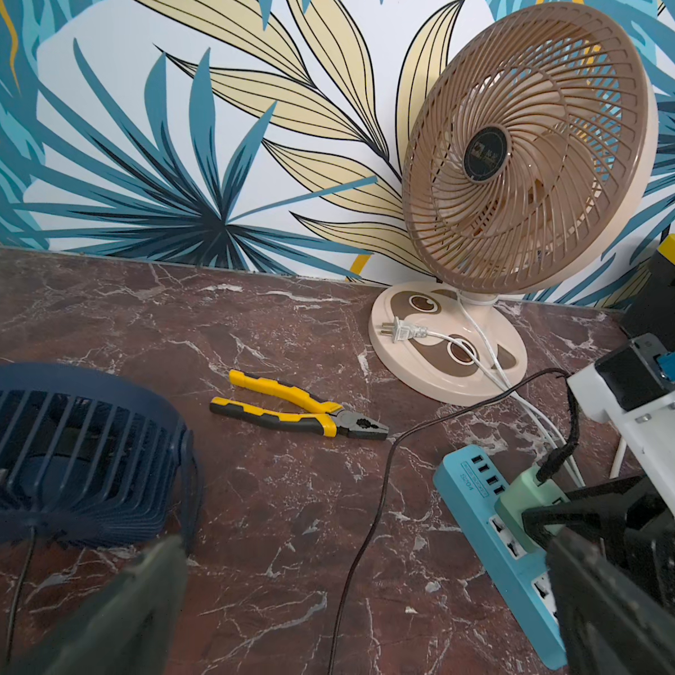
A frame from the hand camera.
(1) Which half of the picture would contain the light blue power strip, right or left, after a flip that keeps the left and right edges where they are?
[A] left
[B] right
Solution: B
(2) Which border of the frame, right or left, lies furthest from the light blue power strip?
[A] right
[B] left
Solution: B
